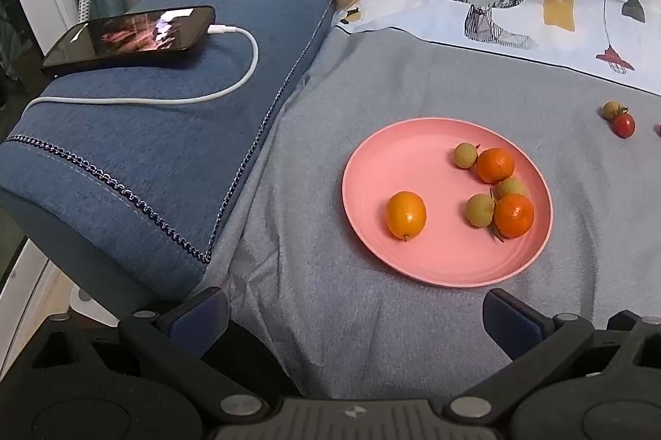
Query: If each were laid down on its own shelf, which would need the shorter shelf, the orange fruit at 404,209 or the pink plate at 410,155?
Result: the orange fruit
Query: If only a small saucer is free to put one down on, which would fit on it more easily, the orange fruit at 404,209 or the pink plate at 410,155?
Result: the orange fruit
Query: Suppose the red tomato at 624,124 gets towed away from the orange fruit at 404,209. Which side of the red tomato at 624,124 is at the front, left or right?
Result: right
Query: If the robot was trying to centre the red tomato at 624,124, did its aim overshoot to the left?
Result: yes
